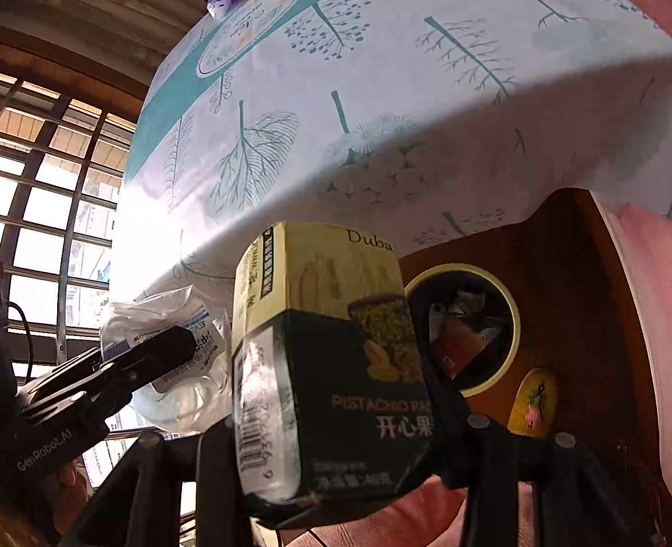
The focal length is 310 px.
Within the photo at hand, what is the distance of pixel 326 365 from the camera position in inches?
2.80

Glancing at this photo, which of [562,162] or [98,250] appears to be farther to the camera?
[98,250]

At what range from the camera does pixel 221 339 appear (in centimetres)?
15.5

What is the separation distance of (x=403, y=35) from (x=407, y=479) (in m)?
0.228

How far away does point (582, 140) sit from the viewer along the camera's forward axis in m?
0.133

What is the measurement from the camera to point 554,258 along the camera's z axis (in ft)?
2.001

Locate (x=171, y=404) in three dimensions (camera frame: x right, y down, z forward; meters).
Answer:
(-0.089, 0.068, 0.134)

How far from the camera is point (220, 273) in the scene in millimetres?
244

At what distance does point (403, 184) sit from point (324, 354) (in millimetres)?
131

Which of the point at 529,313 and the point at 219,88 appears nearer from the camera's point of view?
the point at 219,88

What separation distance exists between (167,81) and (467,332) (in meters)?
0.806

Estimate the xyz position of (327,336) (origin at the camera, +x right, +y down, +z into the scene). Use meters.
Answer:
(-0.002, 0.016, 0.077)

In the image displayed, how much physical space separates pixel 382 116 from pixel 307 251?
10.1 cm

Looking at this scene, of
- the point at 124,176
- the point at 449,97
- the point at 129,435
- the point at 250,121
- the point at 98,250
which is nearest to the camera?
the point at 449,97

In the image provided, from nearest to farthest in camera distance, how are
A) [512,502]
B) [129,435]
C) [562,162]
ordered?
[512,502]
[562,162]
[129,435]

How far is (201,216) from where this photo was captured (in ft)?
0.755

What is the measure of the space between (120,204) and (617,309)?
1.070 metres

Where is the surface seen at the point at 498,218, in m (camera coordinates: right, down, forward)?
(0.140, -0.049, 0.235)

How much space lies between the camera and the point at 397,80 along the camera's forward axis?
14.8 cm

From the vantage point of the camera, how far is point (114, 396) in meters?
0.098

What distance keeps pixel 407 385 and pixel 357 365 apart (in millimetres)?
16

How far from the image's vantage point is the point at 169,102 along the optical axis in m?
0.374
